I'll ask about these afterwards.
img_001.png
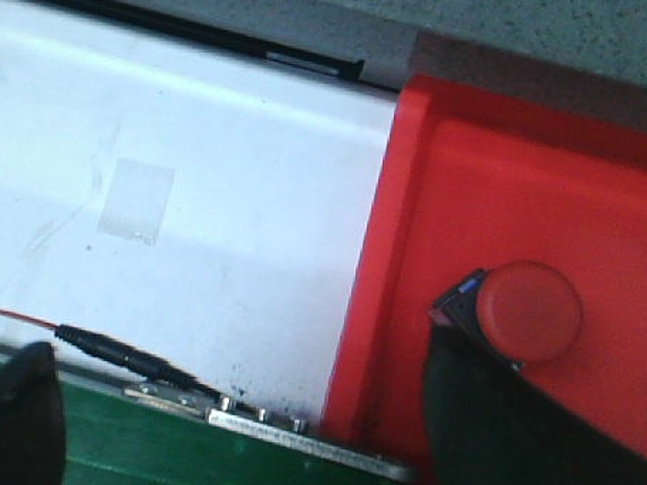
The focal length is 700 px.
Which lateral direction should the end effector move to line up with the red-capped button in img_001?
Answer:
right
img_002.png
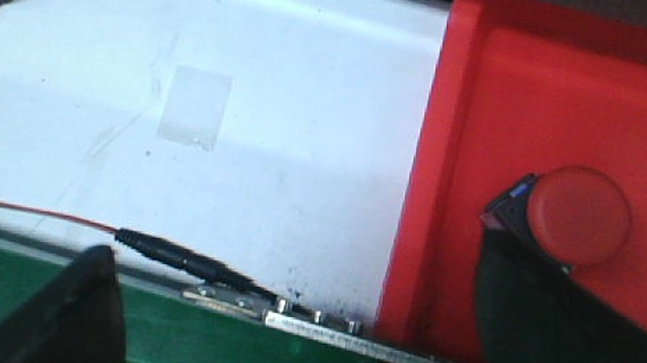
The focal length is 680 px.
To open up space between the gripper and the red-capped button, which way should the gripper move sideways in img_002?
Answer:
left
